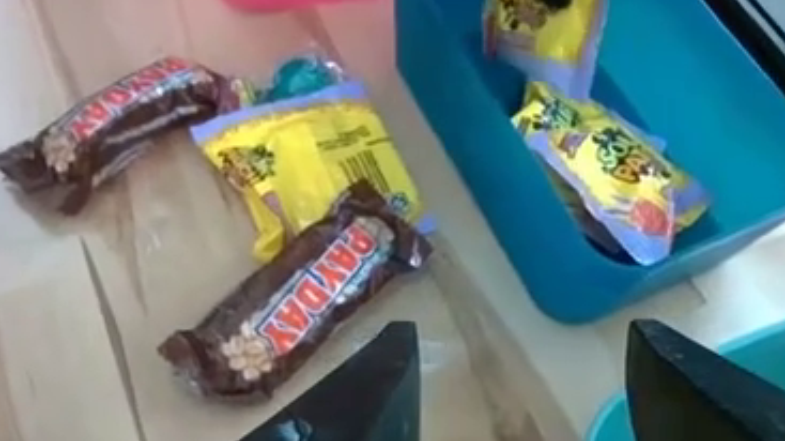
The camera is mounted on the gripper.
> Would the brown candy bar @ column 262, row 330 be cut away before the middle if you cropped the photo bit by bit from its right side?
no
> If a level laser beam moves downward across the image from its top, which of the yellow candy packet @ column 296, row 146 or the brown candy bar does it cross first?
the yellow candy packet
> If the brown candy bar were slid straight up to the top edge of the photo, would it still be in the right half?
no
